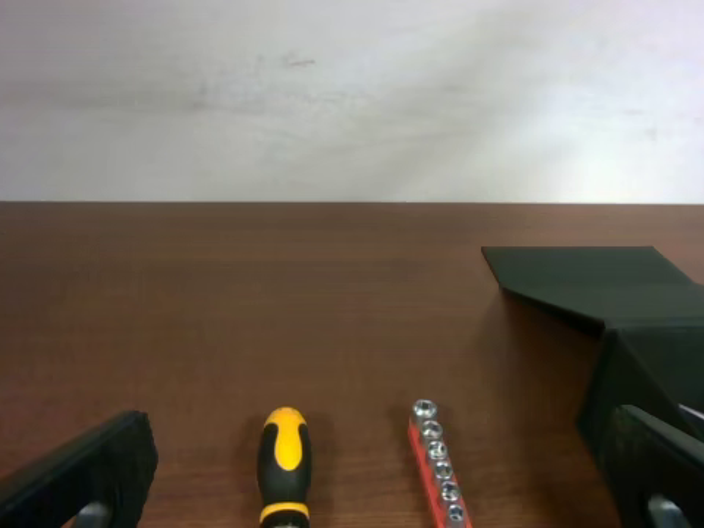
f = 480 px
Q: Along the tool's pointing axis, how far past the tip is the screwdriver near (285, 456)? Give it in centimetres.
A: It's 11.0 cm.
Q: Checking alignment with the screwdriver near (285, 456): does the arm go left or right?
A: I'm going with left.
